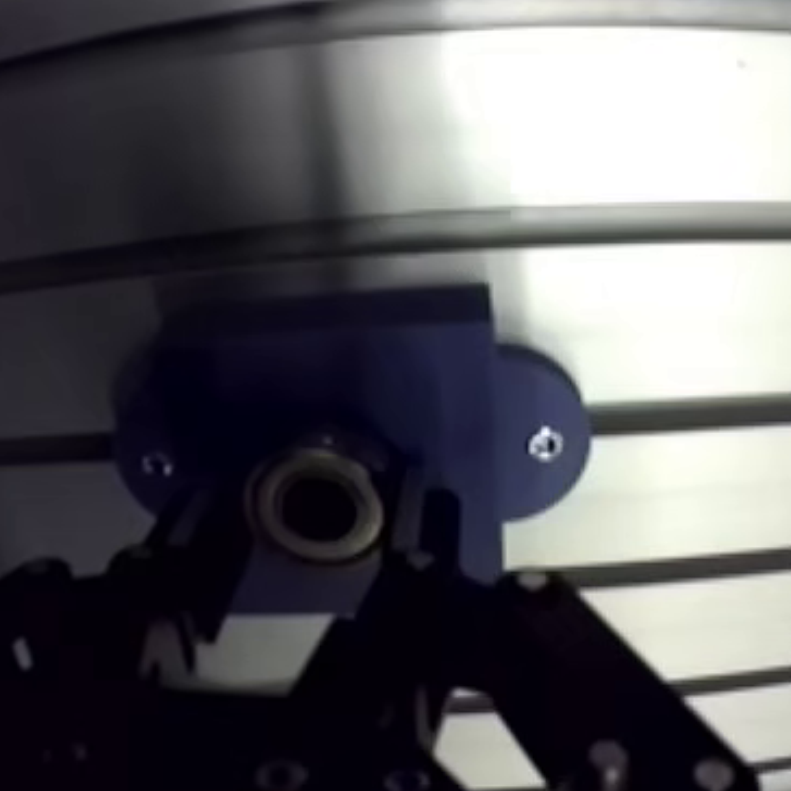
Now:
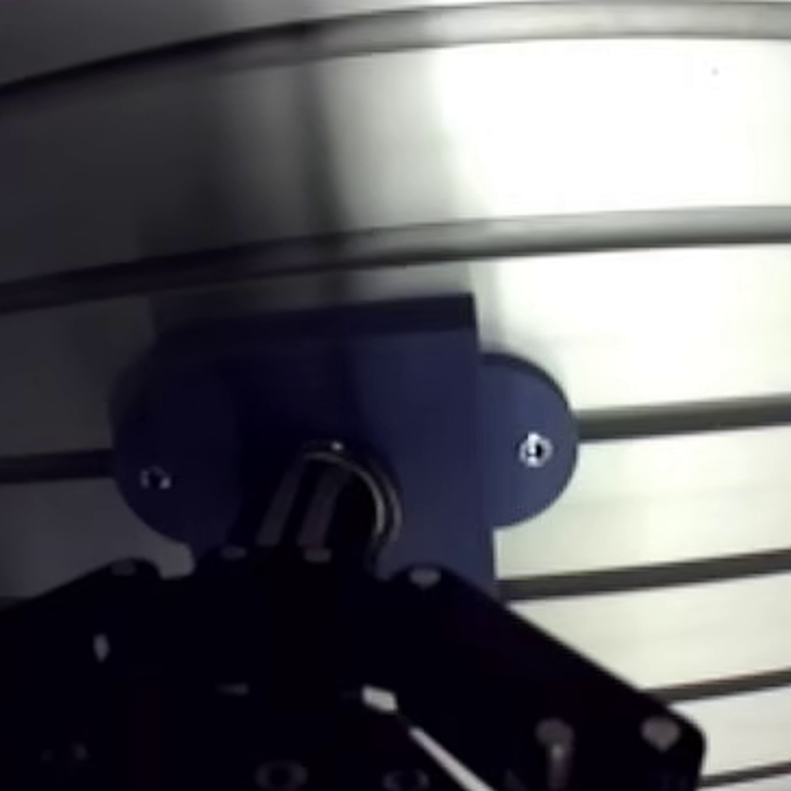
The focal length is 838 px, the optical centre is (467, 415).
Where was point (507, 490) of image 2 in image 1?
[517, 484]
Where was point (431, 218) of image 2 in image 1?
[444, 205]
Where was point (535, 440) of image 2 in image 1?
[547, 434]
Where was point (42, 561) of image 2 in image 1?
[40, 544]
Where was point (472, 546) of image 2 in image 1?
[482, 539]
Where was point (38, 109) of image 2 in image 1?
[43, 85]
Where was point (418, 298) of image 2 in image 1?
[430, 288]
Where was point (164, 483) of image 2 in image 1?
[166, 469]
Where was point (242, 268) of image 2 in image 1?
[251, 251]
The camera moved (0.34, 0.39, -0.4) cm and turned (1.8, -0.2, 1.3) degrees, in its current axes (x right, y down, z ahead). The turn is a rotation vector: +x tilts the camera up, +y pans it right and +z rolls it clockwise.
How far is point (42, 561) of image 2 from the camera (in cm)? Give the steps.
In image 1: (40, 544)
Lens distortion: too large to triangulate
Depth ≈ 22.6 cm
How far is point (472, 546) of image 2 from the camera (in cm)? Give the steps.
In image 1: (482, 539)
Lens distortion: small
Without the rotation = (482, 539) rotated by (-1.8, 0.2, -1.3) degrees = (488, 566)
Parallax in y = 566 - 546 = 20 px
Pixels from centre = 566 - 415 = 151 px
Depth = (focal length × move down - pixels from centre × move ahead) / parallax = (838 × 0.39 - 151 × (-0.4)) / 20 = (326.82 - (-60.4)) / 20 = 387.22 / 20 = 19.4 cm
